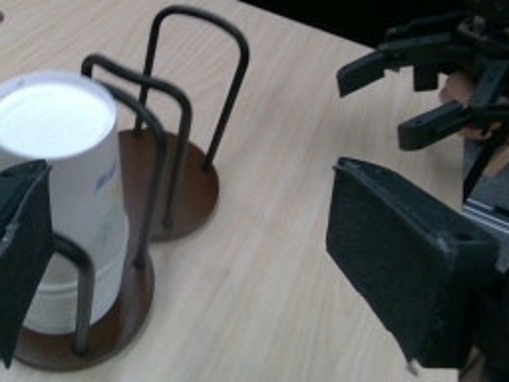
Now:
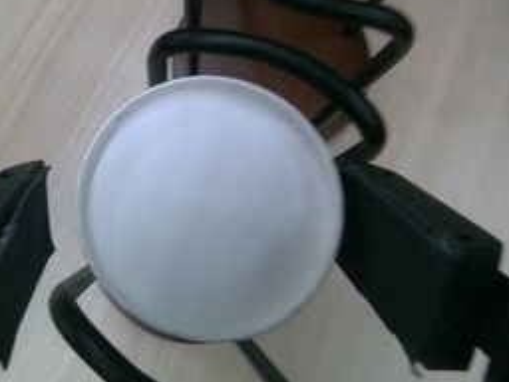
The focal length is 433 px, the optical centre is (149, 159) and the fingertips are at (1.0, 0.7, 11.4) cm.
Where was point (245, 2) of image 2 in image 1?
[139, 144]
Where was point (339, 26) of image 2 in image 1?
[200, 166]
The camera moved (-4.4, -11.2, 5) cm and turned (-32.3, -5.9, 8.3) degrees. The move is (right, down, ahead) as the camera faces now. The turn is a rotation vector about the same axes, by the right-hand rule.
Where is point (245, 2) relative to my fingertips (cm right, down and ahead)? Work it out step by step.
In image 1: (139, 144)
Lens distortion: small
Corrected for the turn = (139, 144) rotated by (32.3, 5.9, -8.3) degrees = (164, -137)
Shift in y = -137 - 2 = -139 px
Pixels from centre = -137 - 159 = -296 px
Depth = (focal length * move down - pixels from centre * move ahead) / shift = (433 * (-11.2) - (-296) * 5) / (-139) = (-4849.6 - (-1480)) / (-139) = -3369.6 / (-139) = 24.2 cm
Right of the camera = (x - centre x) * depth / focal length = (245 - 149) * 24.2 / 433 = 5.4 cm
Down from the camera = (y - centre y) * depth / focal length = (2 - 159) * 24.2 / 433 = -8.8 cm
Offset = (right, down, depth) - fingertips = (5.4, -8.8, 24.2) - (1.0, 0.7, 11.4) = (4.4, -9.5, 12.8) cm
Between the fingers? no
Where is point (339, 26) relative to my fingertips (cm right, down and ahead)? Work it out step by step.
In image 1: (200, 166)
Lens distortion: small
Corrected for the turn = (200, 166) rotated by (32.3, 5.9, -8.3) degrees = (241, -121)
Shift in y = -121 - 26 = -147 px
Pixels from centre = -121 - 159 = -280 px
Depth = (focal length * move down - pixels from centre * move ahead) / shift = (433 * (-11.2) - (-280) * 5) / (-147) = (-4849.6 - (-1400)) / (-147) = -3449.6 / (-147) = 23.5 cm
Right of the camera = (x - centre x) * depth / focal length = (339 - 149) * 23.5 / 433 = 10.3 cm
Down from the camera = (y - centre y) * depth / focal length = (26 - 159) * 23.5 / 433 = -7.2 cm
Offset = (right, down, depth) - fingertips = (10.3, -7.2, 23.5) - (1.0, 0.7, 11.4) = (9.3, -7.9, 12.1) cm
Between the fingers? no
